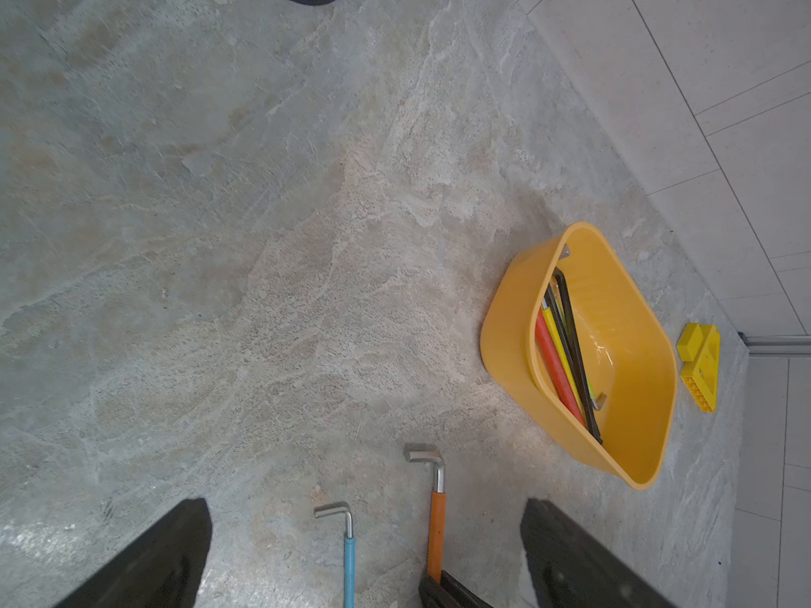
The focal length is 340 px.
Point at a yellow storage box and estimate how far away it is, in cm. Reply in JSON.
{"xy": [626, 345], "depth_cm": 40.1}
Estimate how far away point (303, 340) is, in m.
0.239
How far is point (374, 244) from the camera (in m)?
0.272
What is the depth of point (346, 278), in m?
0.258
